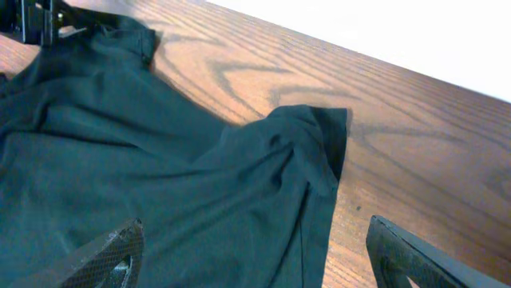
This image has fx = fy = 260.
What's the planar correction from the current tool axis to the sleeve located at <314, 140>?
You'd move 0.056m right and 0.025m down.
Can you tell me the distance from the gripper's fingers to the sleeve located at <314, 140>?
0.158m in a straight line.
